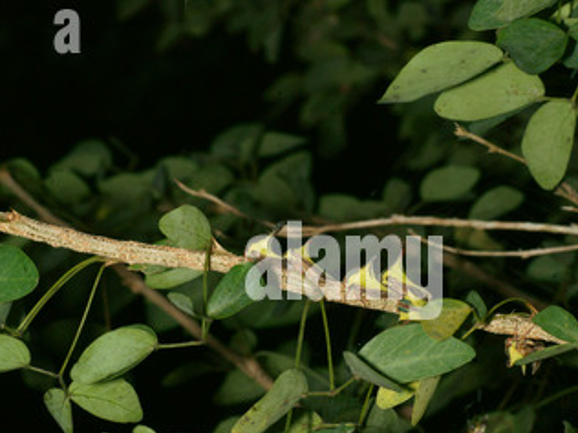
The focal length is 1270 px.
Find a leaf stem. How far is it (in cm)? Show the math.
Position in the image: (81, 324)
Edge pixels: (61, 386), (105, 264)
Span in the image = √((105 − 61)² + (386 − 264)²) = 130 px
True span ≈ 2.7 cm
Depth = focal length × true span / span in the image = 1270 × 2.7 / 130 = 26.4 cm
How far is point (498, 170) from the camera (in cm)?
45.6
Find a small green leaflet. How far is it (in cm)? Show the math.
Position in the image: (441, 68)
Edge pixels: (379, 101), (494, 46)
Span in the image = √((494 − 379)² + (101 − 46)²) = 127 px
True span ≈ 2.7 cm
Depth = focal length × true span / span in the image = 1270 × 2.7 / 127 = 27.0 cm
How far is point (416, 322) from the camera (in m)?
0.258
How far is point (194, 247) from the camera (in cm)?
26.1
